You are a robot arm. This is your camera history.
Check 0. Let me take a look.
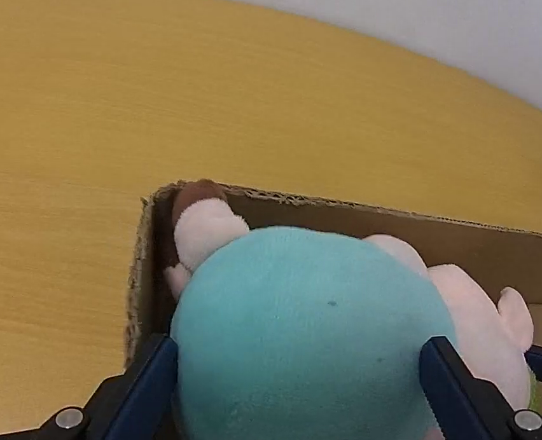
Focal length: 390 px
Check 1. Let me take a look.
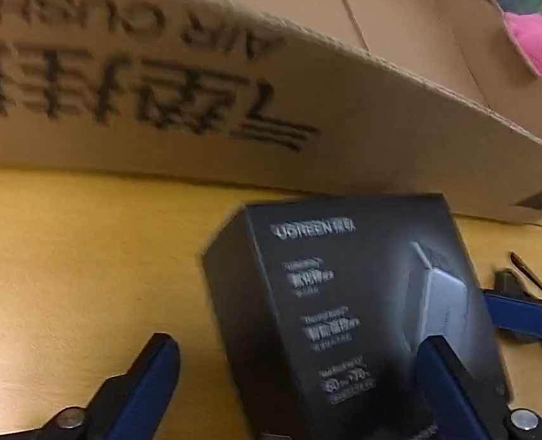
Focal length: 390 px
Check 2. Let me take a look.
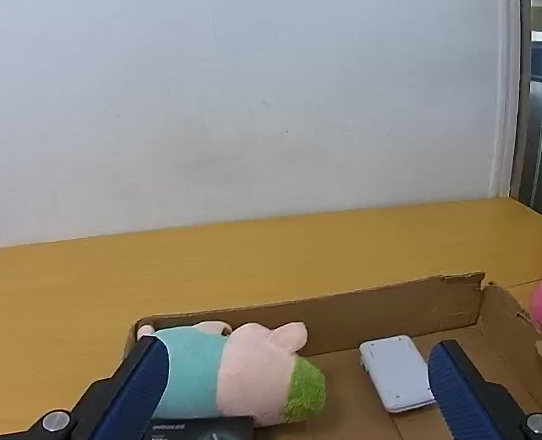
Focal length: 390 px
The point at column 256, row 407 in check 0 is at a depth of 105 millimeters.
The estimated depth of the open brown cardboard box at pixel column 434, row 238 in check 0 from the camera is 229 millimeters.
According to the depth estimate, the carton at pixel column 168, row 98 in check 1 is 102 millimeters from the camera.
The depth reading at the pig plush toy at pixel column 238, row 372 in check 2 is 324 millimeters.
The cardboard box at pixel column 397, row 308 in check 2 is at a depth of 453 millimeters.
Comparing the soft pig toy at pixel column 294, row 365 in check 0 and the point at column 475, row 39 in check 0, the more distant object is the point at column 475, row 39 in check 0.
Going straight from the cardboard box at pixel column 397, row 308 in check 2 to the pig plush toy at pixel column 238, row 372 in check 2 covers 227 millimeters.
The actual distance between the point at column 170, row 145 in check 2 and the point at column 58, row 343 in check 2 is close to 458 millimeters.
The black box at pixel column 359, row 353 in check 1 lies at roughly 108 millimeters from the camera.
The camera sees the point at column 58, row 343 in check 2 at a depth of 488 millimeters.
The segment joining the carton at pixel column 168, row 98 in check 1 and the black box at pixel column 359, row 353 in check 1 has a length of 91 millimeters.
